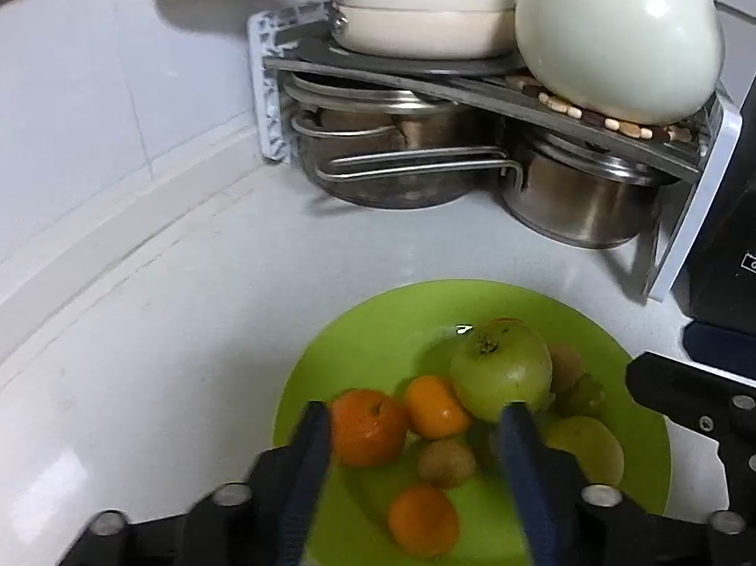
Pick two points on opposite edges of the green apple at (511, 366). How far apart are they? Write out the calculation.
True span ≈ 5.0 cm
Opposite edges: (449, 381), (551, 357)
Apparent span = √((551 − 449)² + (381 − 357)²) = 105 px
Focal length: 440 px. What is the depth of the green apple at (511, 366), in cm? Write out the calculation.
Distance from the camera = focal length × true span ÷ apparent span = 440 × 5.0 ÷ 105 = 21.0 cm
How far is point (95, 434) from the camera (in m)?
0.215
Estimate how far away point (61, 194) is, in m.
0.264
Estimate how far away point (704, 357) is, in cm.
14.4
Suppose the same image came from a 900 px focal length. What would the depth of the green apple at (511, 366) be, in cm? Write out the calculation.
Distance from the camera = focal length × true span ÷ apparent span = 900 × 5.0 ÷ 105 = 42.9 cm
